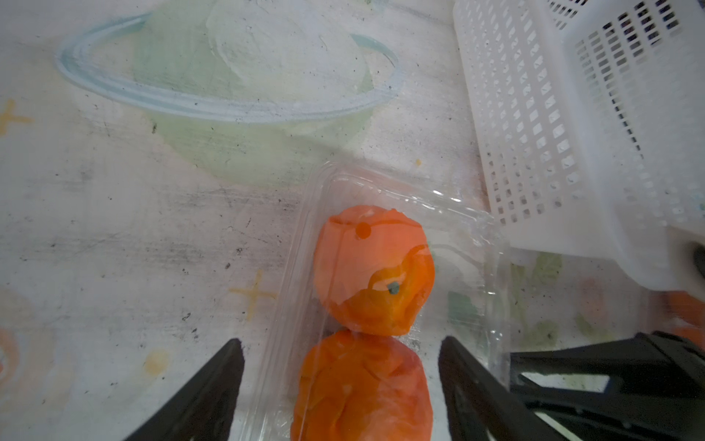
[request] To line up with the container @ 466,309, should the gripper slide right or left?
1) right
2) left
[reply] 1)
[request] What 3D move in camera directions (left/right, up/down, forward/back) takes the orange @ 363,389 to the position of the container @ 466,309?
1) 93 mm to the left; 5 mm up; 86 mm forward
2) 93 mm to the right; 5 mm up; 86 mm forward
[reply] 2)
